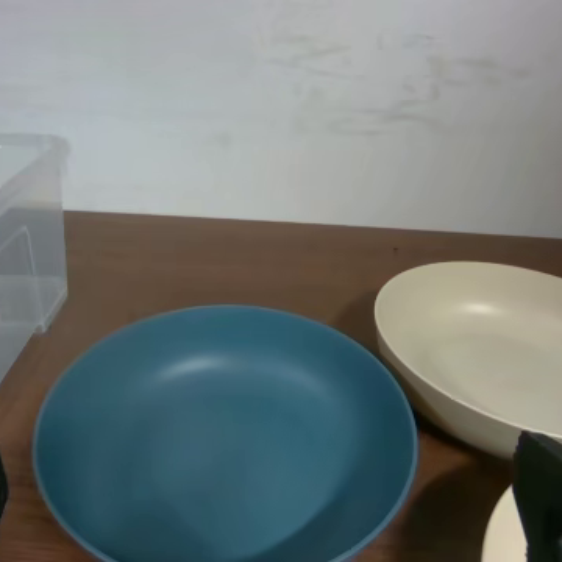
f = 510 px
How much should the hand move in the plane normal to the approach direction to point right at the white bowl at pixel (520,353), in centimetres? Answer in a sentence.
It's 21.7 cm right and 15.0 cm down.
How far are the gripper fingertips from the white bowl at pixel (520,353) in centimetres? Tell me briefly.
Around 38.0 cm, I'd say.
